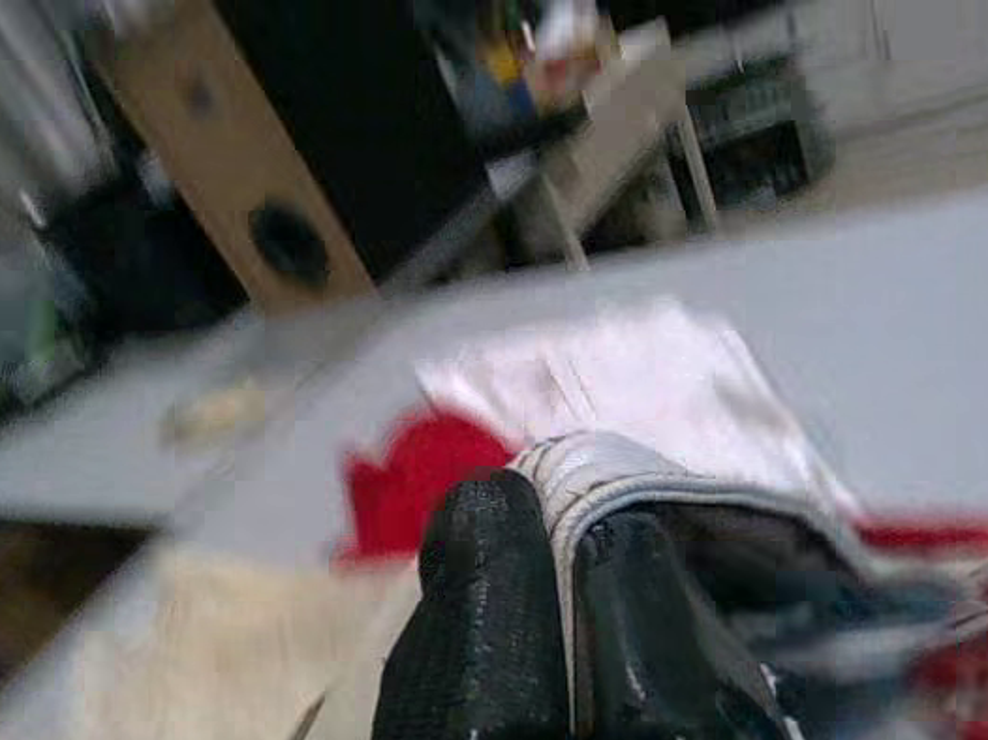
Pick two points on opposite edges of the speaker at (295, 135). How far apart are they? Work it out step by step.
Physical size ≈ 31.4 cm
Edge pixels: (186, 198), (432, 57)
Size in pixels = √((432 − 186)² + (198 − 57)²) = 284 px
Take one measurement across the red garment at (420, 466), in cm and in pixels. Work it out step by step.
Physical size ≈ 9.5 cm
Edge pixels: (353, 531), (468, 421)
Size in pixels = √((468 − 353)² + (531 − 421)²) = 159 px
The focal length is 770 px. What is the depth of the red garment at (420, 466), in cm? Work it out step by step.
Depth = focal length × physical size ÷ size in pixels = 770 × 9.5 ÷ 159 = 46.0 cm
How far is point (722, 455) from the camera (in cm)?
32.5
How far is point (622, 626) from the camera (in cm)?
6.5
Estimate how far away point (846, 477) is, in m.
0.327
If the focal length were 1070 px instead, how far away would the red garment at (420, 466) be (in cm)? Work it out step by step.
Depth = focal length × physical size ÷ size in pixels = 1070 × 9.5 ÷ 159 = 63.9 cm
